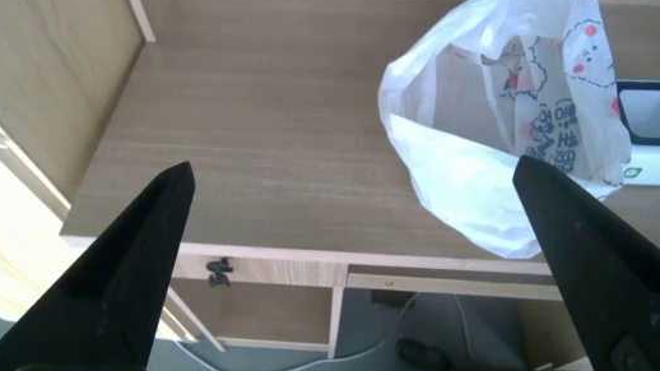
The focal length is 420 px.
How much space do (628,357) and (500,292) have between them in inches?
20.69

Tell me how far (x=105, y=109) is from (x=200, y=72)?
137mm

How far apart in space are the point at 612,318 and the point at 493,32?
1.848 ft

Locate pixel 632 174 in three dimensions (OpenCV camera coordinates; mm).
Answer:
(342, -13, 497)

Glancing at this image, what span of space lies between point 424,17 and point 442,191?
394mm

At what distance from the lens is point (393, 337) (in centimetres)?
108.8

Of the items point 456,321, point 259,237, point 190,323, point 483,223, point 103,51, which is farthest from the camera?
point 456,321

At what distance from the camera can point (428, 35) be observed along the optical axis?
0.489 m

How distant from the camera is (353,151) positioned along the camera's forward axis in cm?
52.6

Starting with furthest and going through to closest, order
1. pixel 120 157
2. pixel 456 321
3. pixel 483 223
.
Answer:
pixel 456 321
pixel 120 157
pixel 483 223

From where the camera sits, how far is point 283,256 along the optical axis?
45.3 cm

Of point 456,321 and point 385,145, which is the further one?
point 456,321

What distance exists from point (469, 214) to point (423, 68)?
191mm

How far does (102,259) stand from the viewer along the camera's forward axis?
0.277ft

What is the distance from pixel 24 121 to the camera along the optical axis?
1.391ft

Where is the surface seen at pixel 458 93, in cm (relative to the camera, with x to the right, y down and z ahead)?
(16.6, -12.0, 56.8)

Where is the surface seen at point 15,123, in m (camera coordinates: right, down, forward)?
(-0.317, -0.063, 0.413)

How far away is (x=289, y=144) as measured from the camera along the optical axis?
0.527 metres

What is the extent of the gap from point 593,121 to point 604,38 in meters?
0.096

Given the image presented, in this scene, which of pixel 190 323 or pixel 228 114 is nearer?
pixel 228 114

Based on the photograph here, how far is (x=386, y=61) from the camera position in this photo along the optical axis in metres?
0.626

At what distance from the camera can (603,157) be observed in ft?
1.467
